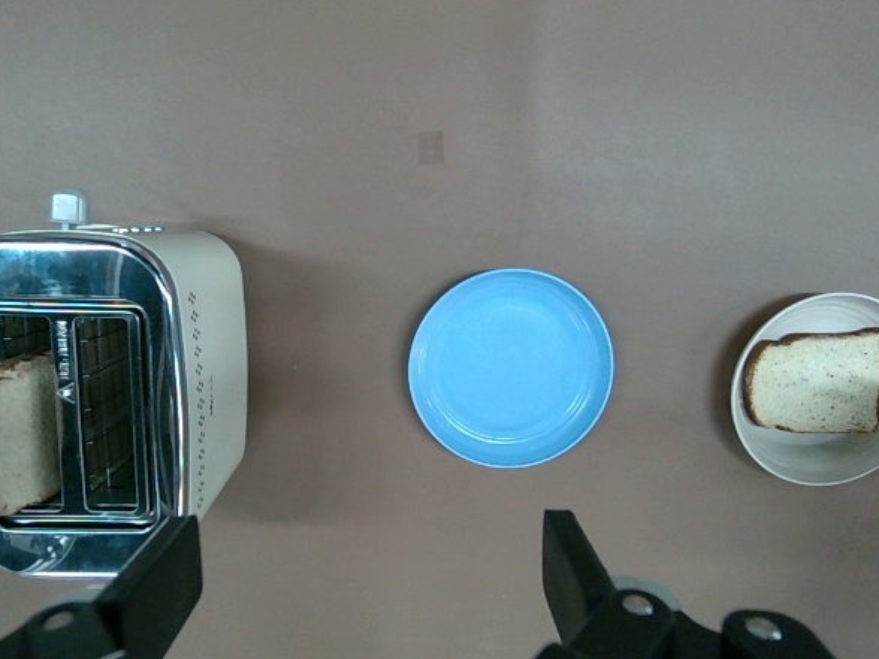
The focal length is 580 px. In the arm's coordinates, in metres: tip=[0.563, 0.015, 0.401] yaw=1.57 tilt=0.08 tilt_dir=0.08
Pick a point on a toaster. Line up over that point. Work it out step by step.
Toaster: at (153, 374)
Going straight down, the gripper lands at: (400, 302)
Offset right in the picture ~ -0.165 m
Offset up in the picture ~ -0.017 m
Picture right, in the arm's axes = (cos(yaw), sin(yaw)) = (cos(1.57), sin(1.57)) = (0.001, 1.000)
Picture up, in the arm's axes = (-sin(yaw), cos(yaw)) = (-1.000, 0.001)
Move = offset right * picture right + offset up * picture up = -0.165 * (0.001, 1.000) + (-0.017) * (-1.000, 0.001) = (0.017, -0.165) m
Target = tip + move = (0.563, 0.015) + (0.017, -0.165) = (0.580, -0.150) m
Distance to move = sqrt(0.017**2 + (-0.165)**2) = 0.166 m
Already lined up (within 0.02 m)? 0.166 >= 0.02, so no
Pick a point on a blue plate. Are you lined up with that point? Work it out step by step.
Blue plate: at (510, 368)
Going straight down, the gripper lands at: (400, 302)
Offset right in the picture ~ 0.107 m
Offset up in the picture ~ -0.068 m
Picture right, in the arm's axes = (cos(yaw), sin(yaw)) = (cos(1.57), sin(1.57)) = (0.001, 1.000)
Picture up, in the arm's axes = (-sin(yaw), cos(yaw)) = (-1.000, 0.001)
Move = offset right * picture right + offset up * picture up = 0.107 * (0.001, 1.000) + (-0.068) * (-1.000, 0.001) = (0.068, 0.107) m
Target = tip + move = (0.563, 0.015) + (0.068, 0.107) = (0.631, 0.122) m
Distance to move = sqrt(0.068**2 + 0.107**2) = 0.127 m
Lined up (within 0.02 m)? 0.127 >= 0.02, so no
